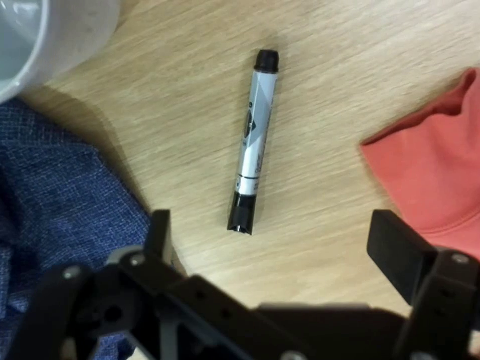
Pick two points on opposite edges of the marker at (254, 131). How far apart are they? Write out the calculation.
True size ≈ 12.8 cm
Endpoints: (239, 231), (268, 49)
Size in the image = √((268 − 239)² + (231 − 49)²) = 184 px
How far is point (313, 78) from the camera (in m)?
0.24
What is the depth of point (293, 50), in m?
0.24
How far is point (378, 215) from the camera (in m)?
0.15
